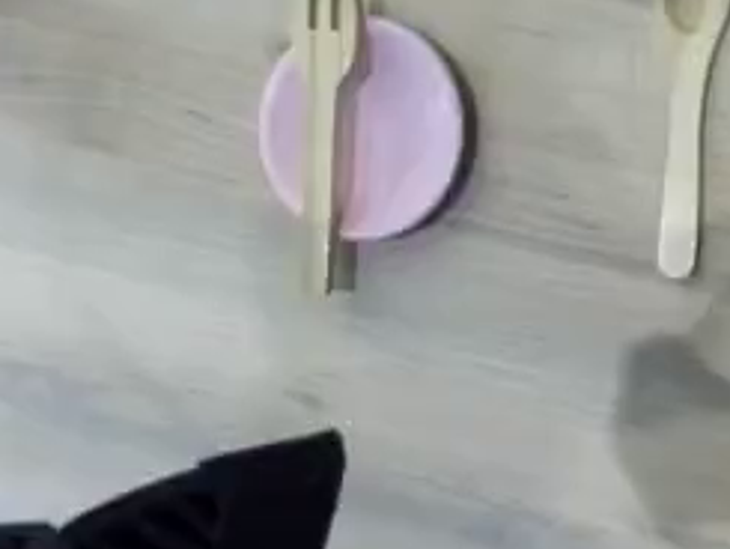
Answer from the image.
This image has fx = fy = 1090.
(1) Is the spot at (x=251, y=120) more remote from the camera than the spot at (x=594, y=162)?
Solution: Yes
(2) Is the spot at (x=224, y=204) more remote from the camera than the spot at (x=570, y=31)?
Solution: Yes
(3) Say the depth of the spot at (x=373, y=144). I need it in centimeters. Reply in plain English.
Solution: About 40.9 cm.
